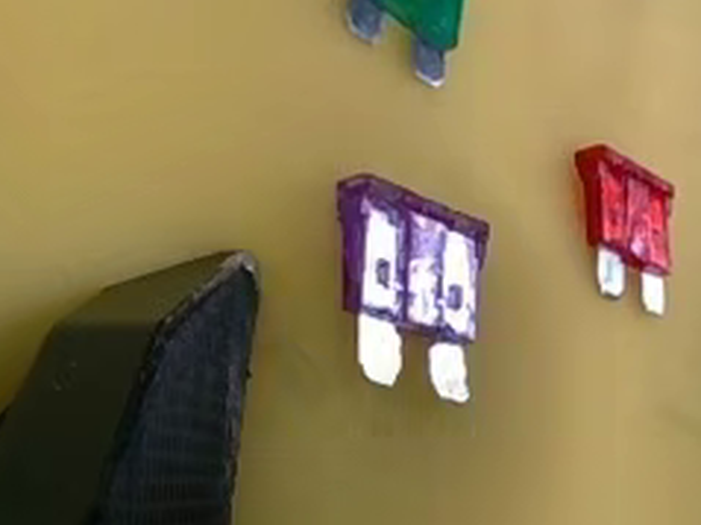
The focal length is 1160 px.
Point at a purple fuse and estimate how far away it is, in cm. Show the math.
Location: (412, 247)
Edge pixels: (392, 381), (415, 195)
Span in pixels = √((415 - 392)² + (381 - 195)²) = 187 px
Actual span ≈ 1.8 cm
Distance = focal length · actual span / span in pixels = 1160 · 1.8 / 187 = 11.2 cm
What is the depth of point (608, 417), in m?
0.130
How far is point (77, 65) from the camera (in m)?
0.091
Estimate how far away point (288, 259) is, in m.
0.101
